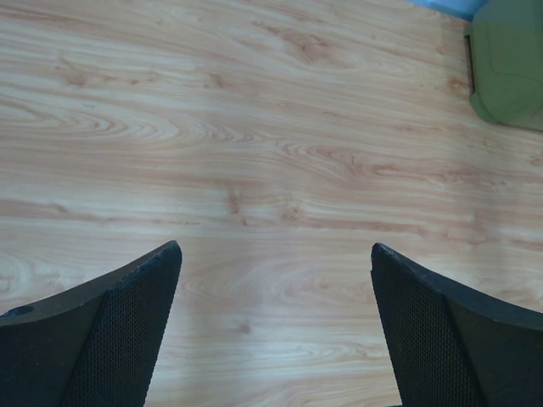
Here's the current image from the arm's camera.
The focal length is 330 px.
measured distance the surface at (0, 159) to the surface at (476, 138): 0.745 m.
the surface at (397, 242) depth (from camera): 0.531 m.
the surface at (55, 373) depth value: 0.066 m.
